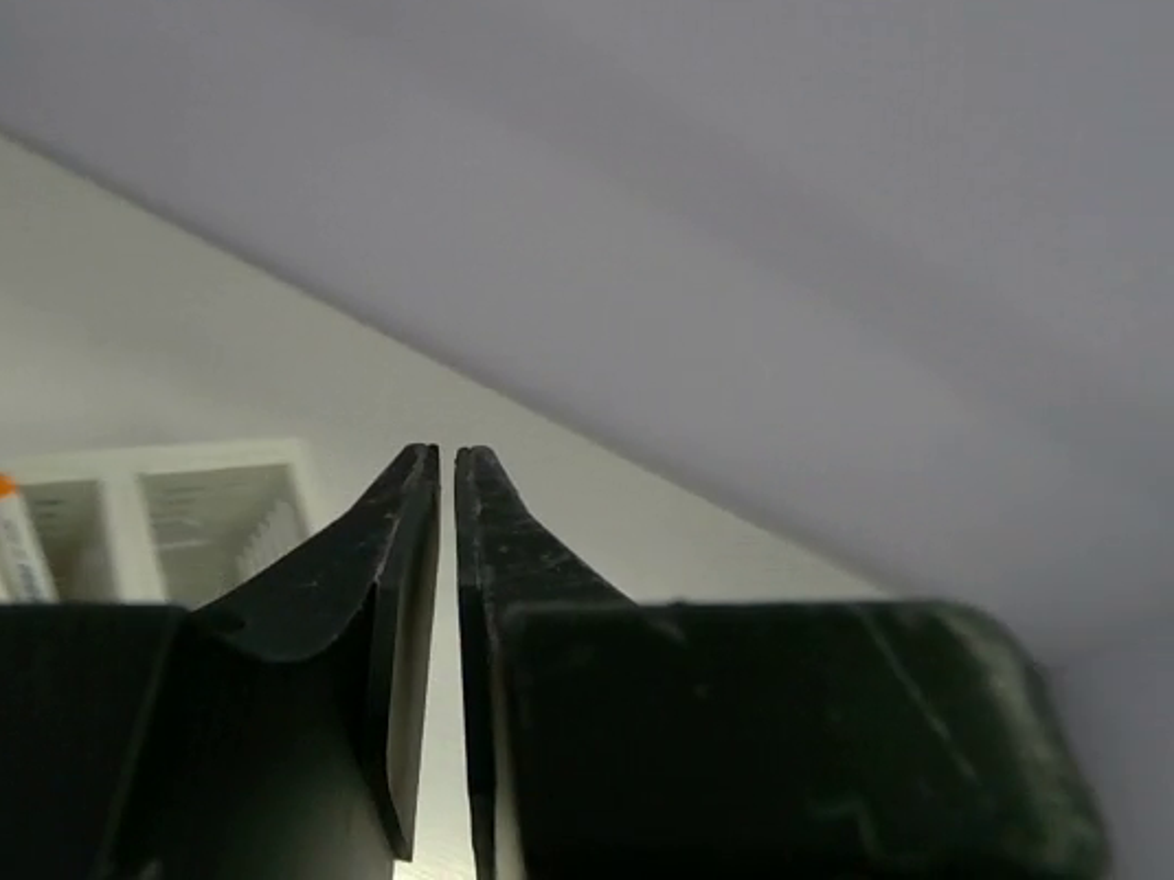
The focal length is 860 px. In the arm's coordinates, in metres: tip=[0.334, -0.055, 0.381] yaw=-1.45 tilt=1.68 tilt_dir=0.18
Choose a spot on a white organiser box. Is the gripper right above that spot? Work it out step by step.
White organiser box: at (176, 523)
Spot straight below the gripper: below the picture
Error right in the picture ~ -0.008 m
Error up in the picture ~ 0.163 m
Picture right, in the arm's axes = (cos(yaw), sin(yaw)) = (cos(-1.45), sin(-1.45)) = (0.121, -0.993)
Picture up, in the arm's axes = (-sin(yaw), cos(yaw)) = (0.993, 0.121)
Move = error right * picture right + error up * picture up = -0.008 * (0.121, -0.993) + 0.163 * (0.993, 0.121) = (0.161, 0.028) m
Target = tip + move = (0.334, -0.055) + (0.161, 0.028) = (0.495, -0.027) m
Length of the move = sqrt(0.161**2 + 0.028**2) = 0.163 m
Lined up (within 0.02 m)? 0.163 >= 0.02, so no
